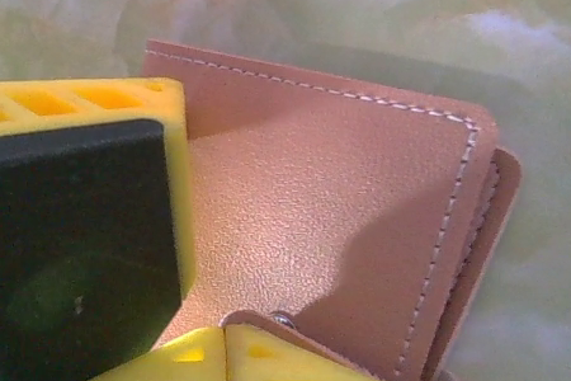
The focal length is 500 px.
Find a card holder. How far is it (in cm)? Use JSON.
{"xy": [353, 200], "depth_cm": 9.0}
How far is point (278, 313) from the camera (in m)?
0.10
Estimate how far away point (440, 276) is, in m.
0.08
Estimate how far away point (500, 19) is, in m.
0.09
